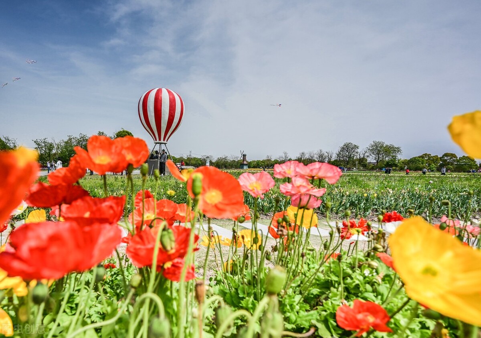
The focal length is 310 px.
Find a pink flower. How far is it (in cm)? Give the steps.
Pixel: (320, 172)
Edge pixels: (297, 168), (341, 174)
Apparent size = sqrt((341 - 297)**2 + (174 - 168)**2) = 44 px
Physical size ~ 8.8 cm
Depth = focal length * physical size / apparent size = 310 * 8.8 / 44 = 62.0 cm
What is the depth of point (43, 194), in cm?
38.2
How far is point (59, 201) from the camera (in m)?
0.39
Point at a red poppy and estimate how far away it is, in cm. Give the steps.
Pixel: (147, 246)
Edge pixels: (125, 252), (197, 239)
Apparent size = sqrt((197 - 125)**2 + (252 - 239)**2) = 73 px
Physical size ~ 8.5 cm
Depth = focal length * physical size / apparent size = 310 * 8.5 / 73 = 36.1 cm
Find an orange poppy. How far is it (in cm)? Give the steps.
Pixel: (218, 193)
Edge pixels: (197, 168), (236, 215)
Apparent size = sqrt((236 - 197)**2 + (215 - 168)**2) = 61 px
Physical size ~ 7.5 cm
Depth = focal length * physical size / apparent size = 310 * 7.5 / 61 = 38.1 cm
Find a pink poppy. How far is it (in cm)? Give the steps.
Pixel: (300, 188)
Edge pixels: (279, 186), (325, 190)
Apparent size = sqrt((325 - 279)**2 + (190 - 186)**2) = 46 px
Physical size ~ 8.4 cm
Depth = focal length * physical size / apparent size = 310 * 8.4 / 46 = 56.6 cm
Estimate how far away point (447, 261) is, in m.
0.29
